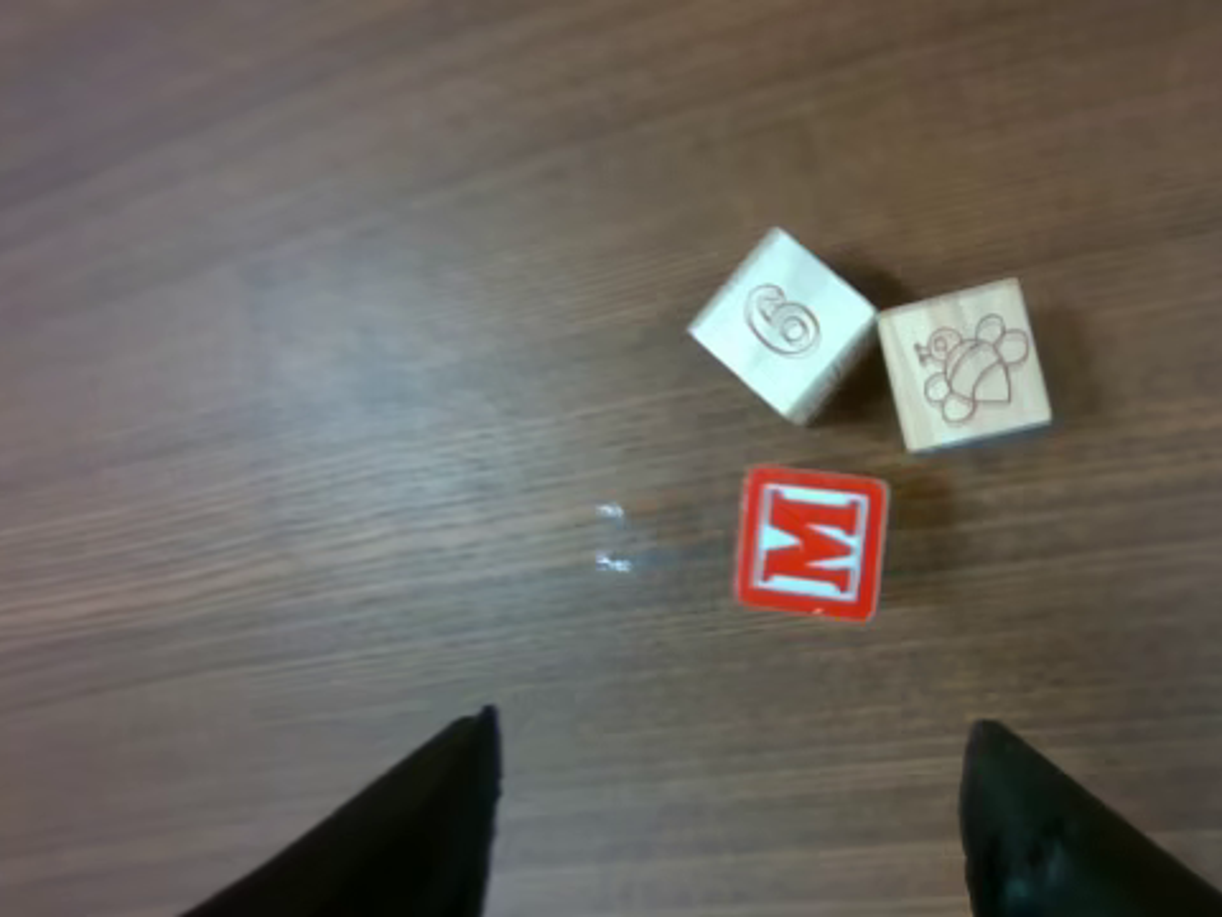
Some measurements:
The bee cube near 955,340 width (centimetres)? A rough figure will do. Around 3 cm
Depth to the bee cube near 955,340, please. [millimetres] Around 171 mm
